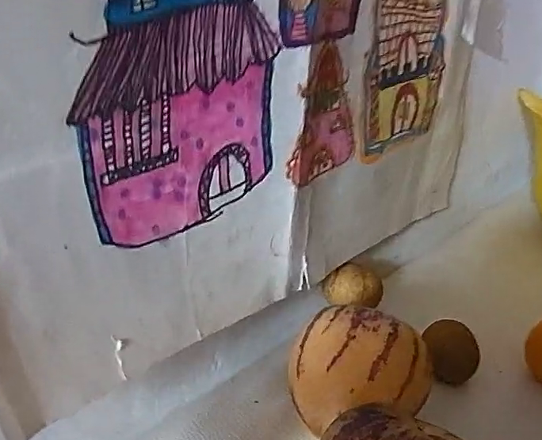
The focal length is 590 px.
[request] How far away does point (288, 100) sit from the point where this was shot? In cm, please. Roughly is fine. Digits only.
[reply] 21
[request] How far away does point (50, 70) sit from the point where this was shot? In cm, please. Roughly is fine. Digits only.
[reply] 14
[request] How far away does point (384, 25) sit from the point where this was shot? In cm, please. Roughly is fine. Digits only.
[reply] 25
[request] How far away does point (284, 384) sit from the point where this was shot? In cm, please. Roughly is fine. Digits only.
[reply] 23
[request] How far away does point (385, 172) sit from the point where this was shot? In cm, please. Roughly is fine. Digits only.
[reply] 28
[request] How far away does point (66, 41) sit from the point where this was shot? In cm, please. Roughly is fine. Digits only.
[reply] 14
